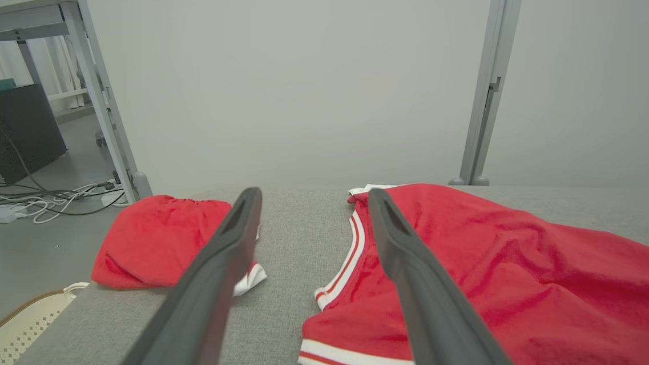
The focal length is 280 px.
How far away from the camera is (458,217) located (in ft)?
1.083

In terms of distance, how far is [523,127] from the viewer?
696 millimetres

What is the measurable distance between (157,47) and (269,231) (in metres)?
0.637

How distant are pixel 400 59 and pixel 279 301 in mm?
596

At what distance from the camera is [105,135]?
913mm

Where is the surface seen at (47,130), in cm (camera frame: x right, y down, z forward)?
(-165.2, -30.9, 159.0)

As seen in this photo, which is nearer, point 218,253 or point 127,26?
point 218,253

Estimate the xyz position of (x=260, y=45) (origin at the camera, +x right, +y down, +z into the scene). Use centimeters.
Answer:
(-15.6, -33.4, 67.2)

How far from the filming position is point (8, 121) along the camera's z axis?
1.350m

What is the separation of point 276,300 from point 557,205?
0.406m

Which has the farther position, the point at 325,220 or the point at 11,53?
the point at 11,53

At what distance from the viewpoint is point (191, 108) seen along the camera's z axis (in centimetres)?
76.5

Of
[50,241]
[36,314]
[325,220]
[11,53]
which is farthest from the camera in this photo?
[11,53]

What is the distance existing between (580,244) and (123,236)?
506mm

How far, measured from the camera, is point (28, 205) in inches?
45.93

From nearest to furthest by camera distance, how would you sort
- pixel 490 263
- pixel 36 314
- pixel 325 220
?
pixel 490 263, pixel 325 220, pixel 36 314

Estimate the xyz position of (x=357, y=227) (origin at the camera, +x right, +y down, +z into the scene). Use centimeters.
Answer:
(4.2, 5.7, 36.1)

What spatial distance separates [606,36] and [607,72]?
0.267 feet

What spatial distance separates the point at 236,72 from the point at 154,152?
37.4 cm

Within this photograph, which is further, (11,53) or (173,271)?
(11,53)

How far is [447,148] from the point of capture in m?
0.732

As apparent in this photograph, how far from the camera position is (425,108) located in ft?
2.269

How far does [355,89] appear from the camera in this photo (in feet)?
2.266
